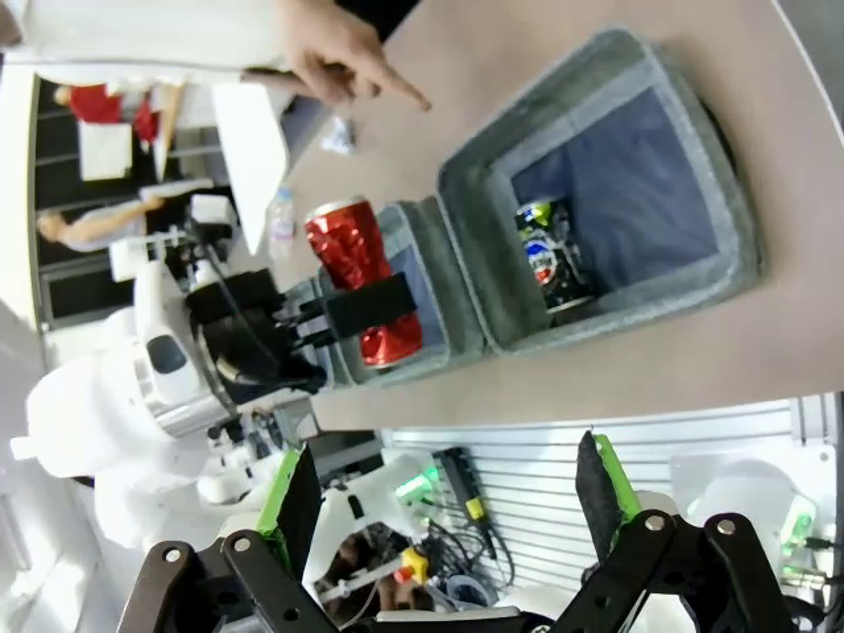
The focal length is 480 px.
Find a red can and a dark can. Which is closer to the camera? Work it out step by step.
Red can: at (344, 234), depth ≈ 33.7 cm
Dark can: at (543, 220), depth ≈ 46.5 cm
Comparison: 33.7 < 46.5
Answer: red can
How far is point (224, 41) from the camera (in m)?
0.633
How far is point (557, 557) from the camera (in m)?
0.804
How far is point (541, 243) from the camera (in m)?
0.466
